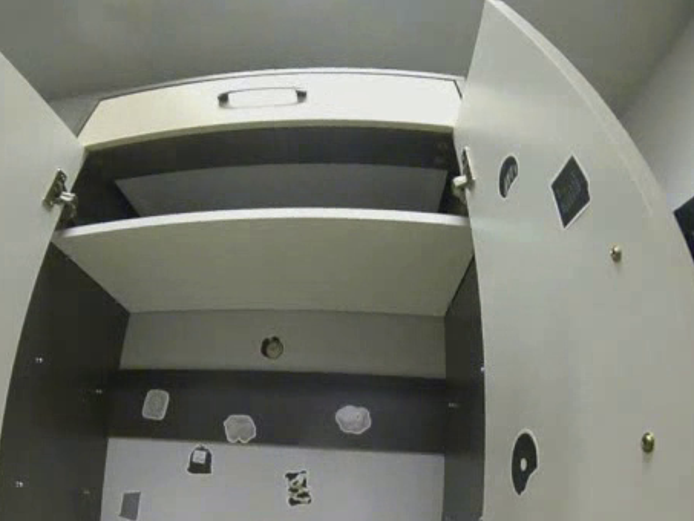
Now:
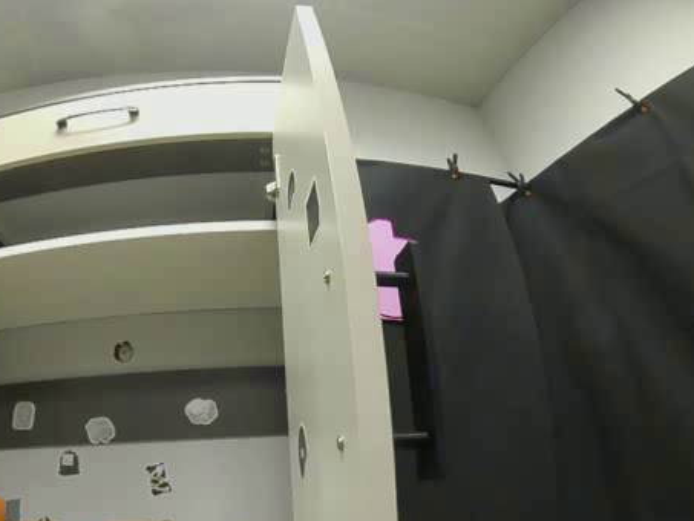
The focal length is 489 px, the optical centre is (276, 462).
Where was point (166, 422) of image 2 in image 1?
[312, 427]
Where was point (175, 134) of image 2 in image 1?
[349, 118]
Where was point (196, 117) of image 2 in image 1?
[371, 104]
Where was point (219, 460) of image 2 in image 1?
[366, 474]
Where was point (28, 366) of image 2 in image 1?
[165, 353]
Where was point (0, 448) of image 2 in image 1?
[125, 436]
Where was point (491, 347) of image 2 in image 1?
hidden
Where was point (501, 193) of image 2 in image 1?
hidden
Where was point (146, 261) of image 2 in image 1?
[317, 246]
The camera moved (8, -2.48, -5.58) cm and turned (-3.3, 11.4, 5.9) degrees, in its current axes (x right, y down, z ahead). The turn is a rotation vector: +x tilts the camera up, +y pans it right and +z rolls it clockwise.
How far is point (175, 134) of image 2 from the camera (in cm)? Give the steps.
Match in image 1: (349, 118)
Lens distortion: too large to triangulate
Depth: about 46.9 cm
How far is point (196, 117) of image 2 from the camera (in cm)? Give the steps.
Match in image 1: (371, 104)
Lens distortion: too large to triangulate
Depth: about 47.4 cm
